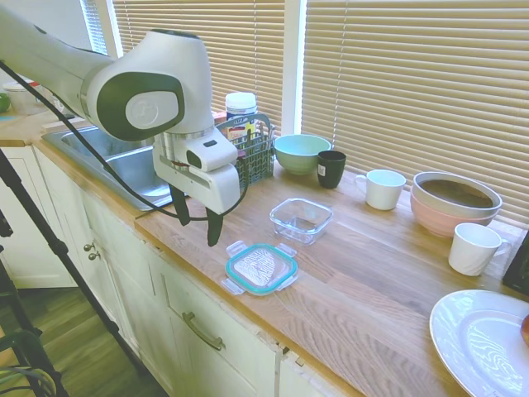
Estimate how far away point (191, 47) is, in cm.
40.9
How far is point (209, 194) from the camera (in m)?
0.497
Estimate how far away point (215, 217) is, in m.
0.533
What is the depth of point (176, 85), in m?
0.395
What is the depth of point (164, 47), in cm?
39.2
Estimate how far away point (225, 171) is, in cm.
47.1
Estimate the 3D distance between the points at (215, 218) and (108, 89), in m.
0.253
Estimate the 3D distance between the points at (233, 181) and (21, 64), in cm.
29.1
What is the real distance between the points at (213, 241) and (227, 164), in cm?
16.9
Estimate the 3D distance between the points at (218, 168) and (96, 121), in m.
0.162
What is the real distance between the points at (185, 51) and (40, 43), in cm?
16.8
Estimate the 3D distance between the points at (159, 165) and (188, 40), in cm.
23.9
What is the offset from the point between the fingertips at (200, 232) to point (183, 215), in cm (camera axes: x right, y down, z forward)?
-3.3, -3.3, 0.6
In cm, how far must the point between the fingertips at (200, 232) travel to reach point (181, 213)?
5.1
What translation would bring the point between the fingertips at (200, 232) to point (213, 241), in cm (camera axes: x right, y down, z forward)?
3.1, 1.2, -3.9
